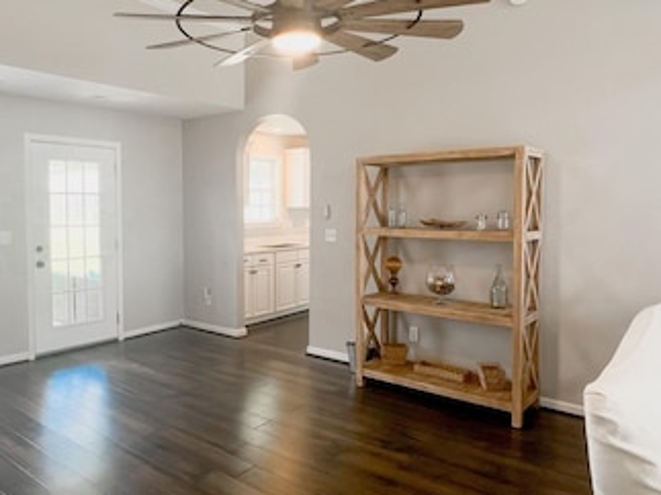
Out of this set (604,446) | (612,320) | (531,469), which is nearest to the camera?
(604,446)

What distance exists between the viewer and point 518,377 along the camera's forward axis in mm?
3691

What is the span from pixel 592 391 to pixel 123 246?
187 inches

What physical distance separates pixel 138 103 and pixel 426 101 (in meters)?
2.65

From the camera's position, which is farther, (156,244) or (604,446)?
(156,244)

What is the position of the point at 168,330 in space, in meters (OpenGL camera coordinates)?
(-1.92, -0.96, -5.86)

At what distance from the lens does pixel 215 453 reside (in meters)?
3.03

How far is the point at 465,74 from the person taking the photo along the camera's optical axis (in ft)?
13.5

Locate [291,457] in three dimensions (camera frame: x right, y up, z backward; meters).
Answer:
(-0.26, -1.20, -3.06)

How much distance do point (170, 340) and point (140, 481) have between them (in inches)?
112

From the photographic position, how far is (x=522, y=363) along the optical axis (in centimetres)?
371

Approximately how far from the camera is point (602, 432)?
5.24ft

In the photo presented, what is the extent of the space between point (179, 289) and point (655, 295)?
4506mm

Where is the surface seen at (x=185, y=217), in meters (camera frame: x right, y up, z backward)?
(-1.77, 0.36, -6.01)

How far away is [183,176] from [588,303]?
4.20m

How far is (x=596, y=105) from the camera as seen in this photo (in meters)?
3.73

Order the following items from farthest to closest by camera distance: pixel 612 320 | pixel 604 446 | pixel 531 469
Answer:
1. pixel 612 320
2. pixel 531 469
3. pixel 604 446

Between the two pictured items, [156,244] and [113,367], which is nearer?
[113,367]

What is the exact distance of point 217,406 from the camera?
3708 mm

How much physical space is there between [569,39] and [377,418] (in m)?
2.84

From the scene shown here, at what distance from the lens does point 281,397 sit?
13.0 feet

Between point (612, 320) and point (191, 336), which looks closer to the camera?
point (612, 320)

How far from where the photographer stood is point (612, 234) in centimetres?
375
